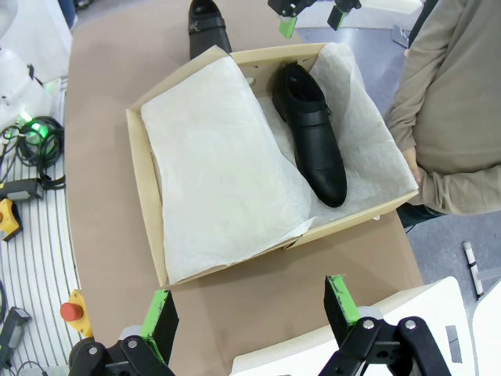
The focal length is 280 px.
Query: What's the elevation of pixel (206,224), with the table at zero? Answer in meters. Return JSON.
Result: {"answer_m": 0.058}
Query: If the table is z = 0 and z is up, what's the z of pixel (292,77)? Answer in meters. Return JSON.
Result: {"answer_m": 0.080}
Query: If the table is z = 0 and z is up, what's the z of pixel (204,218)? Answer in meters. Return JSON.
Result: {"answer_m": 0.057}
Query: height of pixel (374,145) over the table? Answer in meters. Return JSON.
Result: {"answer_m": 0.082}
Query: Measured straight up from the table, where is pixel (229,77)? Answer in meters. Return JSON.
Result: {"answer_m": 0.115}
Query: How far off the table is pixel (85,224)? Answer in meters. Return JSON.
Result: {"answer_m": 0.000}
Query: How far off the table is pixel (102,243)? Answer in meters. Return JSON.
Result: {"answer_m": 0.000}
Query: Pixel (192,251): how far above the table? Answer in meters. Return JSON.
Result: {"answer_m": 0.052}
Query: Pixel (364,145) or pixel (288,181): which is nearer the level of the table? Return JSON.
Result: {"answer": "pixel (364,145)"}
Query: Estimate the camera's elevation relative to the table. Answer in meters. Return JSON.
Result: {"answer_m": 0.458}
